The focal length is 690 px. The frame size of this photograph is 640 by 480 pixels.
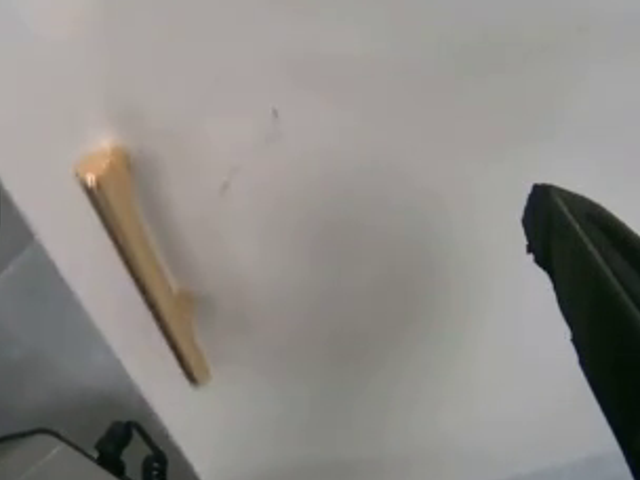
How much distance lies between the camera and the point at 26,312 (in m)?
0.973

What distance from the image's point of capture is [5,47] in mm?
163

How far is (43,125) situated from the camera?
0.599 feet

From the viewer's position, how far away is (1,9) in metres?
0.157

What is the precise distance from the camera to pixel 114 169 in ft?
0.632

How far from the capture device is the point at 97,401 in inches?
35.23

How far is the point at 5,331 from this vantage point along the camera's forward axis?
962mm
